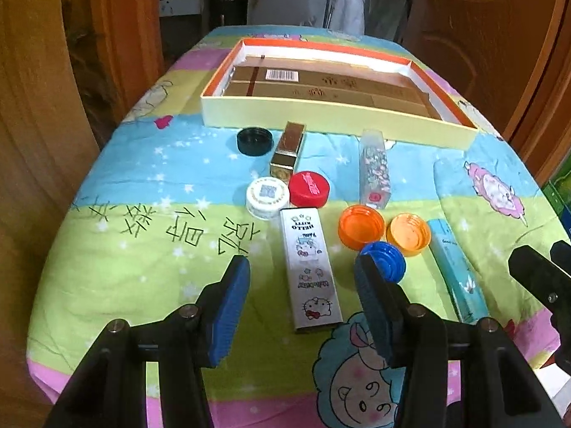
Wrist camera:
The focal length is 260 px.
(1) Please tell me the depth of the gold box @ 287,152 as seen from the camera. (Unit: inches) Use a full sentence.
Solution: Relative to the camera, the gold box @ 287,152 sits at a depth of 7.7 in.
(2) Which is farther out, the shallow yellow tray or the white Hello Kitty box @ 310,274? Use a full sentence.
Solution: Of the two, the shallow yellow tray and the white Hello Kitty box @ 310,274, the farther is the shallow yellow tray.
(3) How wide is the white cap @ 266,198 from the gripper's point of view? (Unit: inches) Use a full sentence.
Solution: A grasp on the white cap @ 266,198 requires a jaw opening of about 1.2 in.
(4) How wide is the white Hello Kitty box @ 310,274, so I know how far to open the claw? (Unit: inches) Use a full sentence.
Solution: Edge to edge, the white Hello Kitty box @ 310,274 spans 1.0 in.
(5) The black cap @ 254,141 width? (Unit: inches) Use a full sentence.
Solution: In reality, the black cap @ 254,141 is 1.2 in wide.
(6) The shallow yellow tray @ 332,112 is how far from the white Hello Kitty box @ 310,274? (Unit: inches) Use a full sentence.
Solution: The direct distance between the white Hello Kitty box @ 310,274 and the shallow yellow tray works out to 5.9 in.
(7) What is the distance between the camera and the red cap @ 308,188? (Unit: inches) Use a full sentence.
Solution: The range from the camera to the red cap @ 308,188 is 7.1 in.
